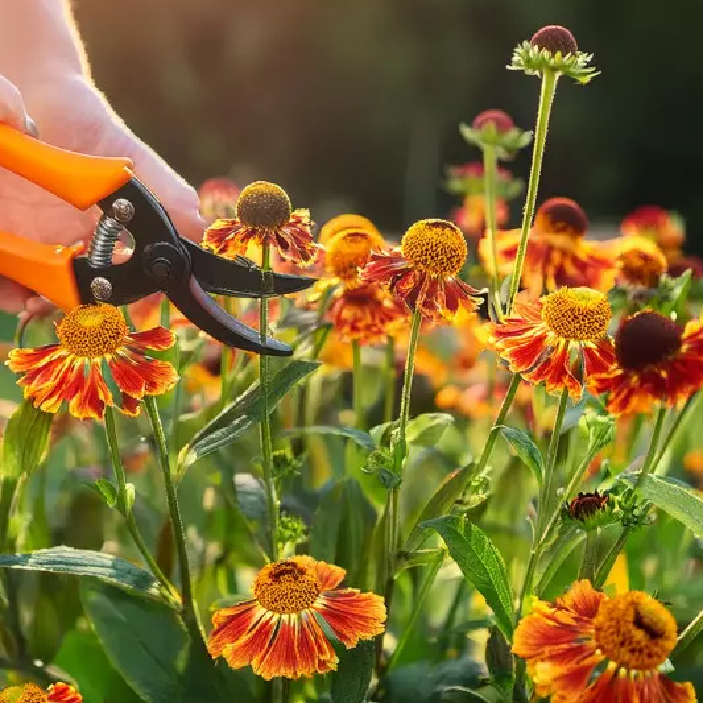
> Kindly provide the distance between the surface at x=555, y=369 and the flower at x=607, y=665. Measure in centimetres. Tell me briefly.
Approximately 11.0 cm.
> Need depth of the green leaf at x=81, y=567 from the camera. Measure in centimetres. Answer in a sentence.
It's about 70.2 cm away.
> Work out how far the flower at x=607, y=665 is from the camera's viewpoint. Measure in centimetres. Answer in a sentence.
It's 63.8 cm away.
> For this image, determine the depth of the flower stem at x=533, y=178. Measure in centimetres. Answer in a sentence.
Its depth is about 71.6 cm.
